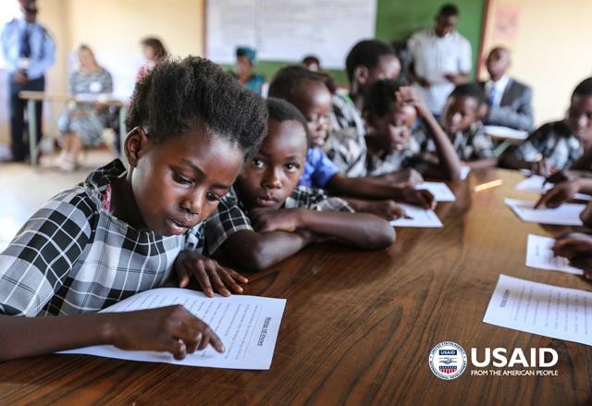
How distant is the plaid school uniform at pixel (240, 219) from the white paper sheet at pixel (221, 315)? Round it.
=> 1 foot.
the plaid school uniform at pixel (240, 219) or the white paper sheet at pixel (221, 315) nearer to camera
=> The white paper sheet.
